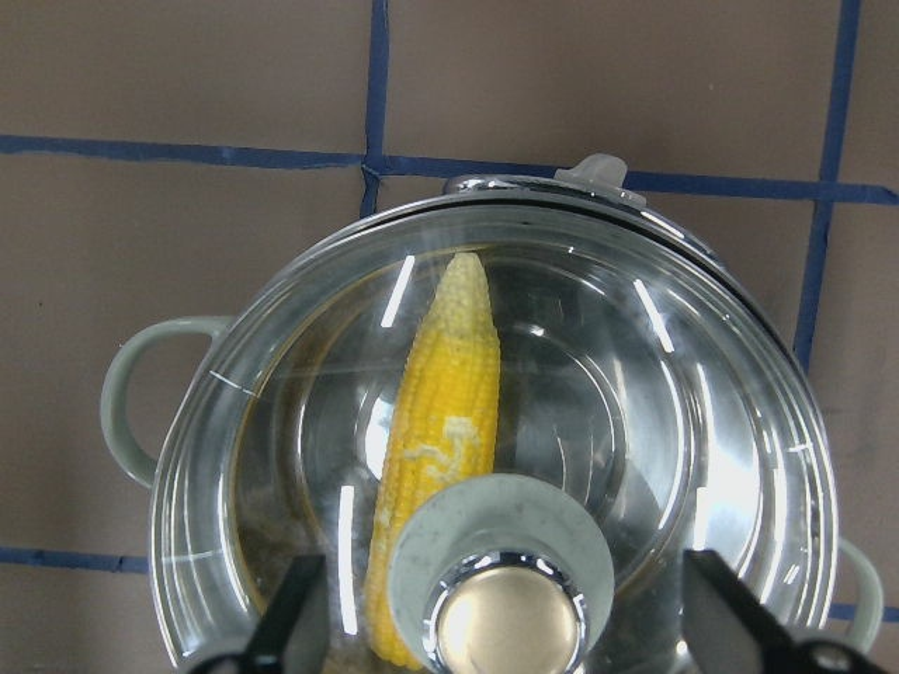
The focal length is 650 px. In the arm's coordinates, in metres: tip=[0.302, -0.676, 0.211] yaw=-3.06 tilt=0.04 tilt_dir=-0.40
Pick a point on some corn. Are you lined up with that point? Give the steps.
Corn: at (441, 441)
Where the gripper would land: (500, 562)
Error right in the picture ~ -0.021 m
Error up in the picture ~ 0.007 m
Picture right, in the arm's axes = (cos(yaw), sin(yaw)) = (cos(-3.06), sin(-3.06)) = (-0.997, -0.082)
Picture up, in the arm's axes = (-sin(yaw), cos(yaw)) = (0.082, -0.997)
Move = error right * picture right + error up * picture up = -0.021 * (-0.997, -0.082) + 0.007 * (0.082, -0.997) = (0.022, -0.005) m
Goal = tip + move = (0.302, -0.676) + (0.022, -0.005) = (0.324, -0.681) m
Distance to move = sqrt(0.022**2 + (-0.005)**2) = 0.023 m
Lined up (within 0.02 m)? 0.023 >= 0.02, so no
